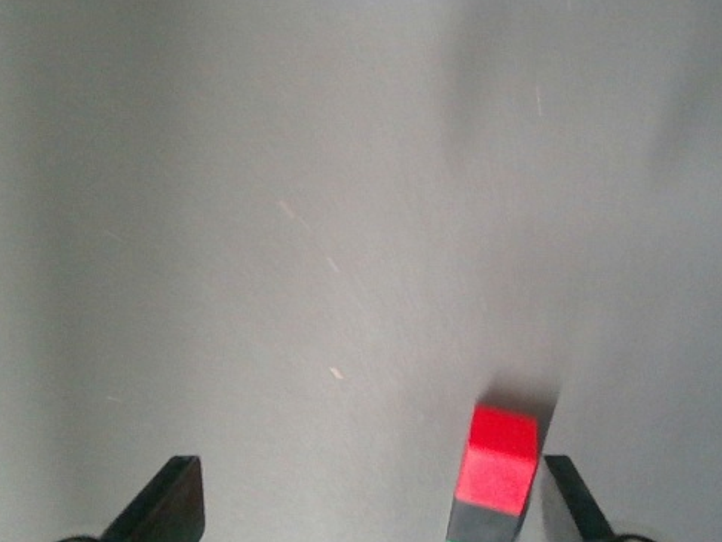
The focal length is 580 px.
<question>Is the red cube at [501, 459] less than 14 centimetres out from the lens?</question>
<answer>no</answer>
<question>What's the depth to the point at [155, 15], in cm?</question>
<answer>about 27.5 centimetres</answer>
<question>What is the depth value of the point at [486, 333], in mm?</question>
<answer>about 290 millimetres</answer>
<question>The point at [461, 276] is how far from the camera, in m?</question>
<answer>about 0.283 metres</answer>
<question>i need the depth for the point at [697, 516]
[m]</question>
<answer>about 0.296 metres</answer>
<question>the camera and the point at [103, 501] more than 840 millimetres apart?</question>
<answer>no</answer>
